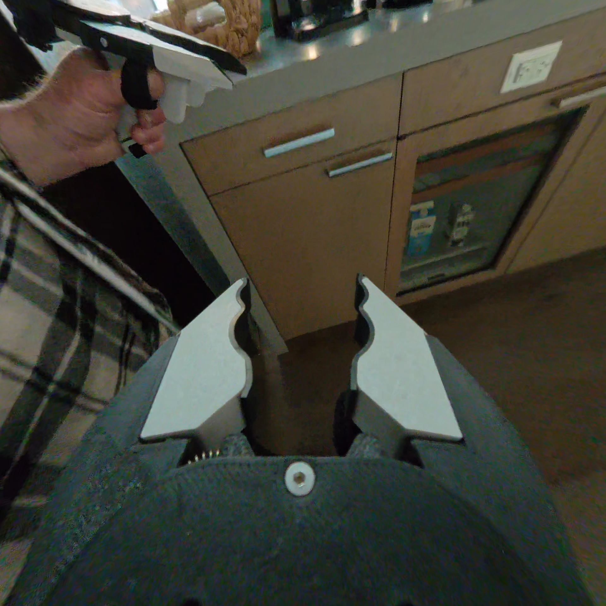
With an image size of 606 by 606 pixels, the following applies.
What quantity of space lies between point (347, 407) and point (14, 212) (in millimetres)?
310

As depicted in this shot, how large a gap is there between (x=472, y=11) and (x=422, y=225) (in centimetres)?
65.5

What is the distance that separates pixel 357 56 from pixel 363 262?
0.581m

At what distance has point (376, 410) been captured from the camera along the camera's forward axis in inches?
2.65

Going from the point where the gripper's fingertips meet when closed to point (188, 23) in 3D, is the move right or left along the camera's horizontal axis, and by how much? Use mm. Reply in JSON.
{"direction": "left", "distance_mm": 256}

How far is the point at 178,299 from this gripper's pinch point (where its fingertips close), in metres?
0.839

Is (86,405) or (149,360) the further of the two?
(86,405)

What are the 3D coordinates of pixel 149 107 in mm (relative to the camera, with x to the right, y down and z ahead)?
(-152, -193, 251)

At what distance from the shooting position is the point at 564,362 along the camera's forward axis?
1059 mm

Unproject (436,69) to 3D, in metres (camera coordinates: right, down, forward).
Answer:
(0.289, -0.504, 0.549)

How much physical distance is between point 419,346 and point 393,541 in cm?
5.7

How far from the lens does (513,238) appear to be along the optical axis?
1043mm

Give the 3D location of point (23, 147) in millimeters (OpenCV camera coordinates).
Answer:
(-274, -153, 250)

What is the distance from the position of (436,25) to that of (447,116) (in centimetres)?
18.4

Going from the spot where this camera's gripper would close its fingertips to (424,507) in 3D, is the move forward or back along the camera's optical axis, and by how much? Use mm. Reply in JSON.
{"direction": "back", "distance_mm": 107}

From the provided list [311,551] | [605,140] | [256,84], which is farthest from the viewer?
[605,140]

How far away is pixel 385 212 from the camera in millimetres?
810

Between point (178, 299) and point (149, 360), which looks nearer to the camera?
point (149, 360)

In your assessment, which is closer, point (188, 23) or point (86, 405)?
point (86, 405)

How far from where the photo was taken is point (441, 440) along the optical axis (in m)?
0.060

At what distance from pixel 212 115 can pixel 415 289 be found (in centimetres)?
105.7

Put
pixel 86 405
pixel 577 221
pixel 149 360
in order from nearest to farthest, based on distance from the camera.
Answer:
pixel 149 360, pixel 86 405, pixel 577 221

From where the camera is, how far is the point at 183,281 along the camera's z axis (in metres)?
0.821

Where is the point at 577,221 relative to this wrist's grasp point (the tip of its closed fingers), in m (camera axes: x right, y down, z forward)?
(1.130, -0.322, 0.893)

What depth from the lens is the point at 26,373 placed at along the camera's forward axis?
0.183m

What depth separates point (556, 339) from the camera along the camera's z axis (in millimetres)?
1117

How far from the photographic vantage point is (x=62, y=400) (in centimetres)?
20.6
